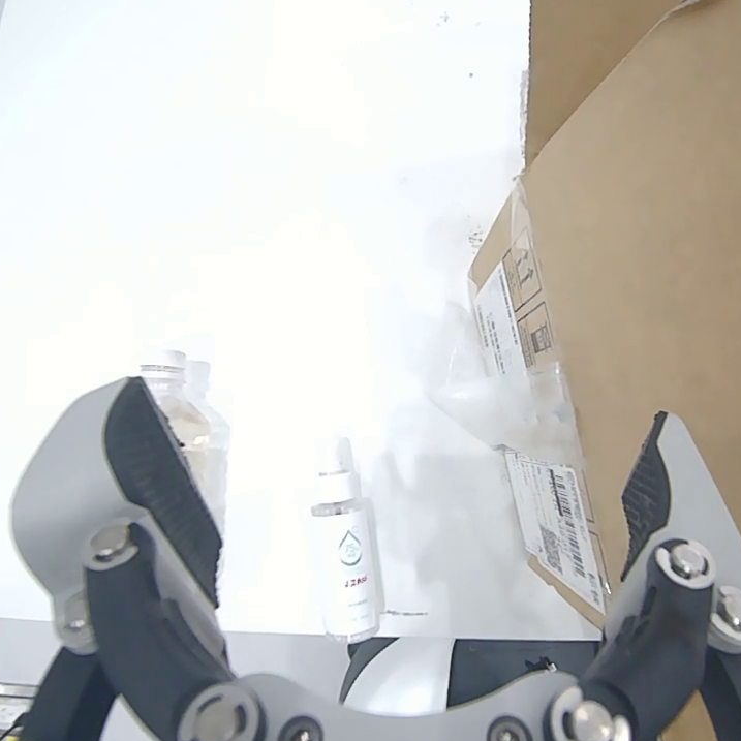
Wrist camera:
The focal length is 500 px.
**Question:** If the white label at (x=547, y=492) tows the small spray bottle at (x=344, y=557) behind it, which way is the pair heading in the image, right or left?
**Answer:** right

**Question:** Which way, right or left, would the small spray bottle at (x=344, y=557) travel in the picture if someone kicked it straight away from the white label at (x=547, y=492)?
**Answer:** left

